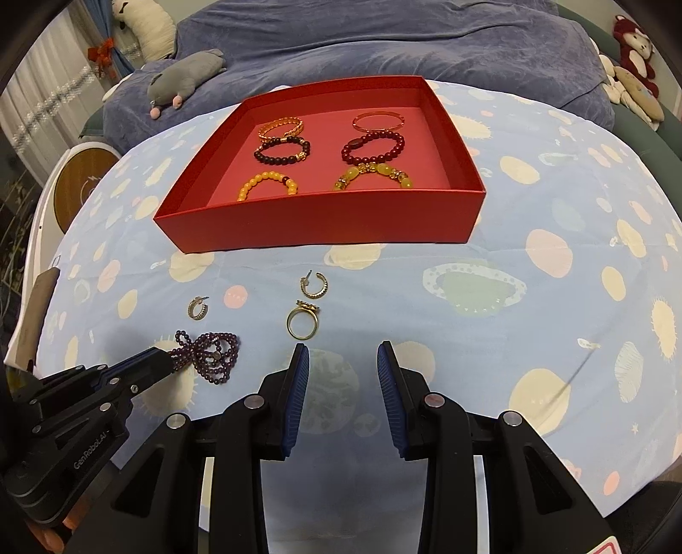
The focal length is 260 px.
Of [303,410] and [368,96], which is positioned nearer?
[303,410]

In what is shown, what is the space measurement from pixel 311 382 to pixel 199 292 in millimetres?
117

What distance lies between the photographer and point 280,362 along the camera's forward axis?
154mm

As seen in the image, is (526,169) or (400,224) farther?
(526,169)

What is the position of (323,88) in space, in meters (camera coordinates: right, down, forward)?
(-0.024, -0.257, 0.271)

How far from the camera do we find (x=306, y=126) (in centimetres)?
29.0

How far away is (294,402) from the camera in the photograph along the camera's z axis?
83 millimetres

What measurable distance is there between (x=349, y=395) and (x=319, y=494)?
62mm

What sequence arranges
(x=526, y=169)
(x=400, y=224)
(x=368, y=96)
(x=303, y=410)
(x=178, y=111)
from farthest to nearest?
(x=178, y=111)
(x=368, y=96)
(x=526, y=169)
(x=400, y=224)
(x=303, y=410)

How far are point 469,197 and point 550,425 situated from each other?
0.481 feet

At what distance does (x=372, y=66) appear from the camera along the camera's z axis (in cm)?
61.3

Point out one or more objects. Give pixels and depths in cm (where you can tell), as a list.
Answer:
- purple bead strand (212, 356)
- ring (302, 324)
- red tray (324, 223): 16.9 cm

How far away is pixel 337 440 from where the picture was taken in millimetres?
127

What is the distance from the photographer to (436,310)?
15.4cm

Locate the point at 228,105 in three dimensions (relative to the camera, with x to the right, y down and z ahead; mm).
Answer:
(-410, -653, 721)

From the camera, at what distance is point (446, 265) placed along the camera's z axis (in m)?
0.17

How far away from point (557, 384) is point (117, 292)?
39.2cm

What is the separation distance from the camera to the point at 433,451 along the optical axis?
60 millimetres
